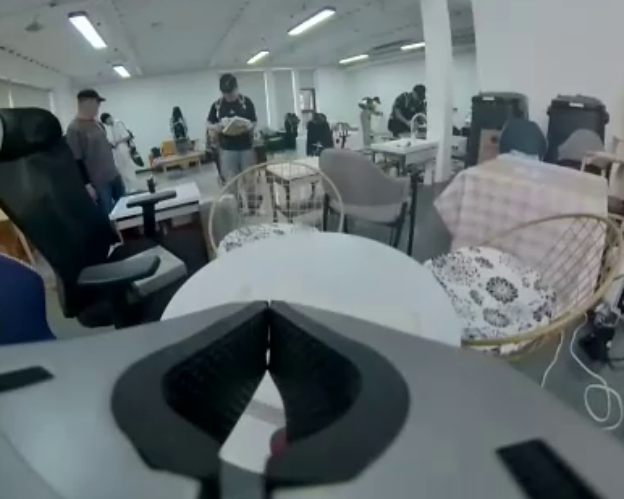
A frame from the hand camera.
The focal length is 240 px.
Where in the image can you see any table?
<309, 270>
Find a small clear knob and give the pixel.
I don't see any small clear knob in this image.
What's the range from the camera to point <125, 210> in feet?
4 ft
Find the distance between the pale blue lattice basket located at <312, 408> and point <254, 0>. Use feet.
I don't see any pale blue lattice basket in this image.
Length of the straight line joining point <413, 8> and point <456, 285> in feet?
15 ft
